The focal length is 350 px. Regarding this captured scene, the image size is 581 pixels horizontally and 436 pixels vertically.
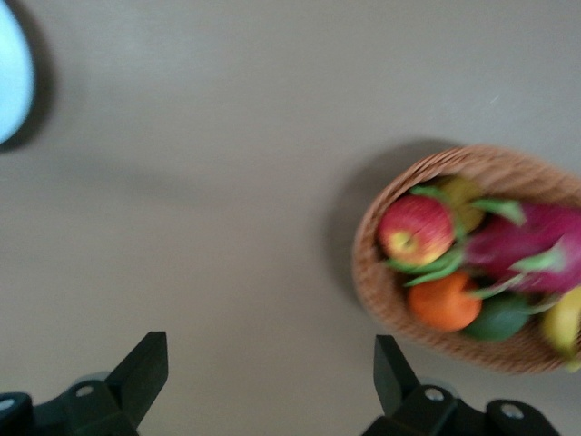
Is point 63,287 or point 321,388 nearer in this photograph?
point 63,287

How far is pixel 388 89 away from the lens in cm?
39.7

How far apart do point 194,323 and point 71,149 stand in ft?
0.90

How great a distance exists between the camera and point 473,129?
40.8 cm

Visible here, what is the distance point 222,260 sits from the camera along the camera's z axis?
1.523 feet

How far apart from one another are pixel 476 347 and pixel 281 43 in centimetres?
43.0

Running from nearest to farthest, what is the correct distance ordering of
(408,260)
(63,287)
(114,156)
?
(408,260)
(114,156)
(63,287)

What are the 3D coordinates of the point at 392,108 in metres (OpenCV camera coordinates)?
(0.114, -0.130, 0.403)

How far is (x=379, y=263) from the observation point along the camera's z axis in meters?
0.42

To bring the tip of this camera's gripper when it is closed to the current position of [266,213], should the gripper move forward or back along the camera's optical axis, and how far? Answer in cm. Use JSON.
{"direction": "forward", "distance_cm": 27.9}

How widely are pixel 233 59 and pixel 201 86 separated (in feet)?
0.16

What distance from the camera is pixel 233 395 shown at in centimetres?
53.1

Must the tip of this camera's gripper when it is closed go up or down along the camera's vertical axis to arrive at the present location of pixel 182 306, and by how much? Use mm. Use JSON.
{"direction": "down", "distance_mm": 55}

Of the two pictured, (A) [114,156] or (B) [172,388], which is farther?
(B) [172,388]

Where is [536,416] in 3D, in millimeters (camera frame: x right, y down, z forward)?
(66, 53, 95)

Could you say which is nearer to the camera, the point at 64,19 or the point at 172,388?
the point at 64,19

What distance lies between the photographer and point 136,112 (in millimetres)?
408

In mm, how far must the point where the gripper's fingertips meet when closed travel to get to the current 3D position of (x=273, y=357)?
371

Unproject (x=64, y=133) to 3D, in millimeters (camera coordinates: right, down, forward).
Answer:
(-273, -105, 416)

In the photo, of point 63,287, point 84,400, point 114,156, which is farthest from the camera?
point 63,287

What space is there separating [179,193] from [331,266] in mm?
216

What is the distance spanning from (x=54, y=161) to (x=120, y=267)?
0.15 m

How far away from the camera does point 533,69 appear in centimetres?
38.6

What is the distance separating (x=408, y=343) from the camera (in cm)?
49.9

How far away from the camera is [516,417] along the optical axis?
3.66 inches

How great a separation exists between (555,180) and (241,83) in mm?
354

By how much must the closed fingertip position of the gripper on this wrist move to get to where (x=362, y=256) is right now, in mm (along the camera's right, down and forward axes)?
(87, -24, 228)
